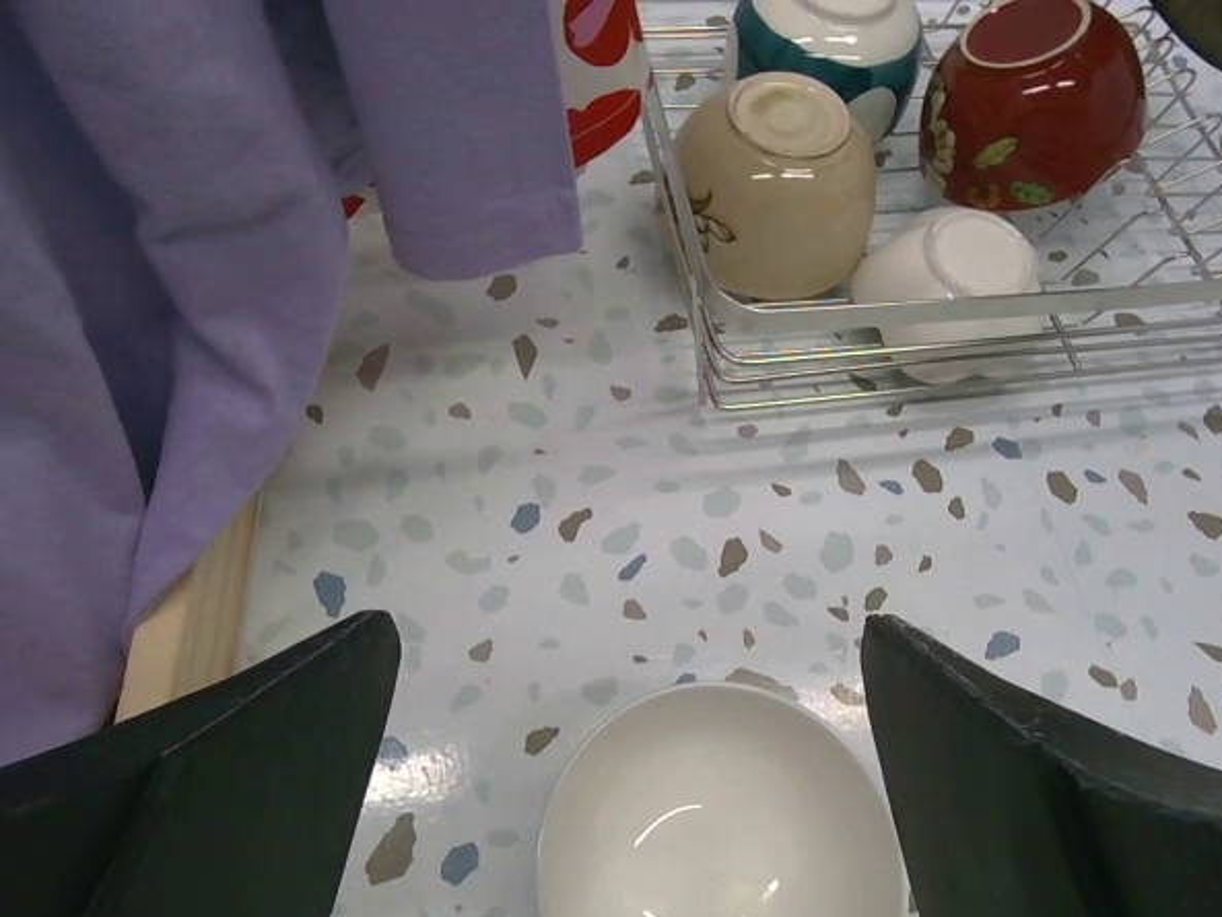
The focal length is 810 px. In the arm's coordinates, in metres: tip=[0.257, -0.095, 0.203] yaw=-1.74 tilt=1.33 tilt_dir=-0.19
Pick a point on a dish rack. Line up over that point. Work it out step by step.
Dish rack: at (1161, 299)
Going straight down, the gripper lands at: (607, 775)
Offset right in the image ≈ 0.236 m
Offset up in the image ≈ 0.196 m
Image right, in the arm's axes = (cos(yaw), sin(yaw)) = (cos(-1.74), sin(-1.74)) = (-0.168, -0.986)
Image up, in the arm's axes = (-sin(yaw), cos(yaw)) = (0.986, -0.168)
Move = offset right × image right + offset up × image up = 0.236 × (-0.168, -0.986) + 0.196 × (0.986, -0.168) = (0.154, -0.266) m
Target = tip + move = (0.257, -0.095) + (0.154, -0.266) = (0.411, -0.361) m
Distance to move = √(0.154² + (-0.266)²) = 0.307 m
Lined up before moving (within 0.02 m)? 0.307 ≥ 0.02, so no
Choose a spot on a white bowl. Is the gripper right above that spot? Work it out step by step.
White bowl: at (722, 854)
Going straight down, the gripper lands at: (607, 775)
Offset right in the image ≈ 0.046 m
Offset up in the image ≈ -0.024 m
Image right, in the arm's axes = (cos(yaw), sin(yaw)) = (cos(-1.74), sin(-1.74)) = (-0.168, -0.986)
Image up, in the arm's axes = (-sin(yaw), cos(yaw)) = (0.986, -0.168)
Move = offset right × image right + offset up × image up = 0.046 × (-0.168, -0.986) + (-0.024) × (0.986, -0.168) = (-0.031, -0.041) m
Target = tip + move = (0.257, -0.095) + (-0.031, -0.041) = (0.226, -0.136) m
Distance to move = √((-0.031)² + (-0.041)²) = 0.051 m
Lined up (within 0.02 m)? 0.051 ≥ 0.02, so no
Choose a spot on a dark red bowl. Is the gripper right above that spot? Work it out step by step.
Dark red bowl: at (1033, 114)
Going straight down, the gripper lands at: (607, 775)
Offset right in the image ≈ 0.192 m
Offset up in the image ≈ 0.296 m
Image right, in the arm's axes = (cos(yaw), sin(yaw)) = (cos(-1.74), sin(-1.74)) = (-0.168, -0.986)
Image up, in the arm's axes = (-sin(yaw), cos(yaw)) = (0.986, -0.168)
Move = offset right × image right + offset up × image up = 0.192 × (-0.168, -0.986) + 0.296 × (0.986, -0.168) = (0.260, -0.239) m
Target = tip + move = (0.257, -0.095) + (0.260, -0.239) = (0.517, -0.334) m
Distance to move = √(0.260² + (-0.239)²) = 0.353 m
Lined up (within 0.02 m)? 0.353 ≥ 0.02, so no
